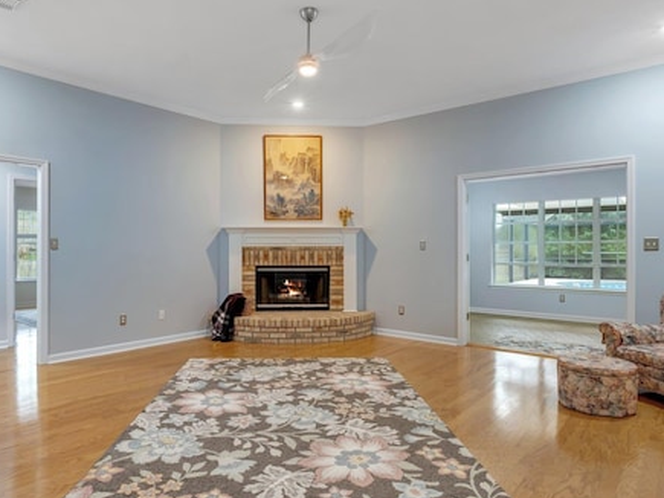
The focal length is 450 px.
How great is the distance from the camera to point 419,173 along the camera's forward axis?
6224 mm

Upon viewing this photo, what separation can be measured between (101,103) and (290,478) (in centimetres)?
467

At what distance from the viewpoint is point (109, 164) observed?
5128mm

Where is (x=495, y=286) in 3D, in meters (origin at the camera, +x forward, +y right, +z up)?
(9.02, 3.13, -0.73)

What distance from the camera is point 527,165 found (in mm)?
5438

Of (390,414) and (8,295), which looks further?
(8,295)

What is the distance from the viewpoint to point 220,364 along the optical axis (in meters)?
4.60

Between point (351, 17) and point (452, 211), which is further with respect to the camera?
point (452, 211)

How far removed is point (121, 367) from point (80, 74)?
3134 mm

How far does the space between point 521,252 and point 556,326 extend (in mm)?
1748

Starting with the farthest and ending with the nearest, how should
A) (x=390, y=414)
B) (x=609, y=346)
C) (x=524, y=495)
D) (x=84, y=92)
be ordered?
(x=84, y=92) > (x=609, y=346) > (x=390, y=414) > (x=524, y=495)

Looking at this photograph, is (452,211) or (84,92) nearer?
(84,92)

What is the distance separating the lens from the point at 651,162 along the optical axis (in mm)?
4700

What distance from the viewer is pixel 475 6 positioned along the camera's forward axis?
3593mm

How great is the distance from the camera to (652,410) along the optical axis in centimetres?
364

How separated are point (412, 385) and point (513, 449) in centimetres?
130

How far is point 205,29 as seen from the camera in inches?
149

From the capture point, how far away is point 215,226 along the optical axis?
249 inches

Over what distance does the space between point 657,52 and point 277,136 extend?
14.0ft

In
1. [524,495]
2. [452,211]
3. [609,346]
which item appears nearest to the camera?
[524,495]

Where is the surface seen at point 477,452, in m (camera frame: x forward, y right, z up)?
(2.76, 0.86, -1.22)

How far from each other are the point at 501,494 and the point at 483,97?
4667mm

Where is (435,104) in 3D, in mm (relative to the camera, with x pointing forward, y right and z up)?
(6011, 1321, 1859)
